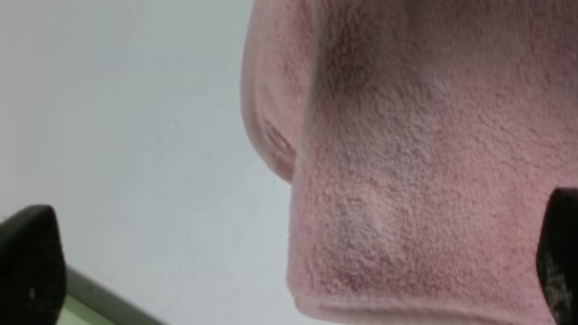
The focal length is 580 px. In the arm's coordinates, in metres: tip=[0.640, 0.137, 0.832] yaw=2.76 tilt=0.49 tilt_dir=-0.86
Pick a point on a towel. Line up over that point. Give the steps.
Towel: pixel (409, 84)
Going straight down, the gripper lands at: (367, 169)
Offset right in the image ≈ 0.010 m
Offset up in the image ≈ 0.024 m
Image right, in the arm's axes = (cos(yaw), sin(yaw)) = (cos(2.76), sin(2.76)) = (-0.928, 0.372)
Image up, in the arm's axes = (-sin(yaw), cos(yaw)) = (-0.372, -0.928)
Move = offset right × image right + offset up × image up = 0.010 × (-0.928, 0.372) + 0.024 × (-0.372, -0.928) = (-0.018, -0.019) m
New position = tip + move = (0.640, 0.137) + (-0.018, -0.019) = (0.622, 0.118) m
Length of the move = √((-0.018)² + (-0.019)²) = 0.026 m
Lined up to begin with (within 0.02 m)? 0.026 ≥ 0.02, so no
